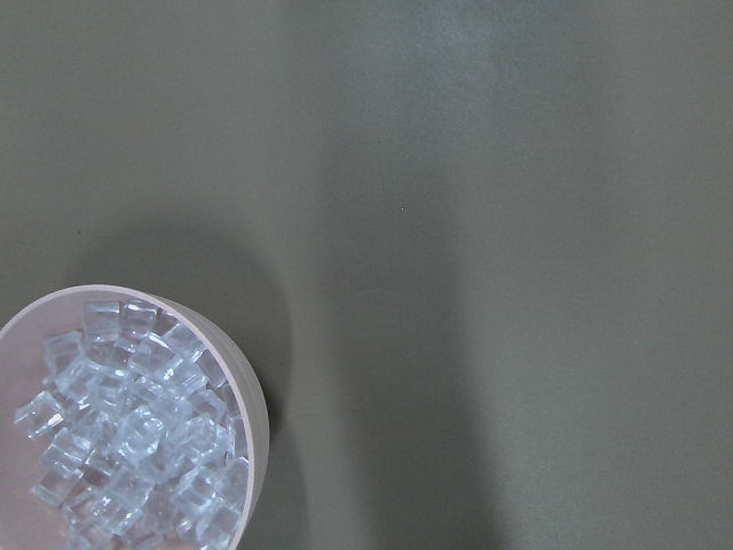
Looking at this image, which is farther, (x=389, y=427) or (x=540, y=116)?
(x=389, y=427)

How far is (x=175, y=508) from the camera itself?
347 millimetres

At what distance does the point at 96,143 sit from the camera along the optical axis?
1.386ft

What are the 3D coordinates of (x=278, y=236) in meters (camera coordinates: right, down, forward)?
(-0.065, -0.027, 0.389)

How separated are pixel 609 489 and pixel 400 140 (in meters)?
0.269

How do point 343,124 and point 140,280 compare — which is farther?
point 140,280

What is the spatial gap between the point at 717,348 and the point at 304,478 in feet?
0.945

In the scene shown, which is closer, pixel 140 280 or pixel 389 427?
pixel 389 427

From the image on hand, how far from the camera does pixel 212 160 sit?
0.400 metres

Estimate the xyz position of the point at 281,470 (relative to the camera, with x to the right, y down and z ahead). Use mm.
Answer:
(-64, 145, 390)

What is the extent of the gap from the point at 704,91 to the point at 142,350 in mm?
394

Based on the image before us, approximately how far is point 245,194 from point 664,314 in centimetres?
29.7

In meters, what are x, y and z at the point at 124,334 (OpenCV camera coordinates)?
(-0.163, 0.041, 0.354)

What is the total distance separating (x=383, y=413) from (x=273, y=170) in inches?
7.58

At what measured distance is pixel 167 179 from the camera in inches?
16.08

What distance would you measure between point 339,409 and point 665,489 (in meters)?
0.217

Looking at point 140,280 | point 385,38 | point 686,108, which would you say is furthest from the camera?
point 140,280

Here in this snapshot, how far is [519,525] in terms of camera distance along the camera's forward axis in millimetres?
353

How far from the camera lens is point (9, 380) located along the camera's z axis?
35.4cm

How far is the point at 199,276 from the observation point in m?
0.404

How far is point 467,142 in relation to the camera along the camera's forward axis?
14.08 inches

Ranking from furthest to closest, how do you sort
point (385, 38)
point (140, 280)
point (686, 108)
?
point (140, 280) → point (385, 38) → point (686, 108)

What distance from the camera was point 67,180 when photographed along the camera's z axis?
0.429m
